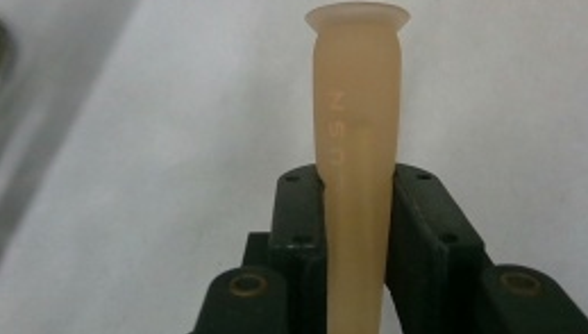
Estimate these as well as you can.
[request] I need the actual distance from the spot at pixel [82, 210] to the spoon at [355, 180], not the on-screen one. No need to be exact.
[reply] Approx. 8 cm
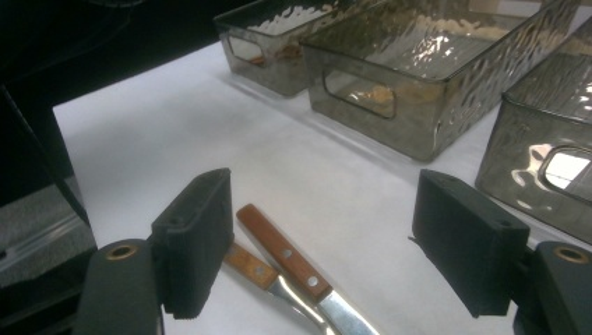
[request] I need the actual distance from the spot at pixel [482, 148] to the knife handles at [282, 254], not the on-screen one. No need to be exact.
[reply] Approx. 19 cm
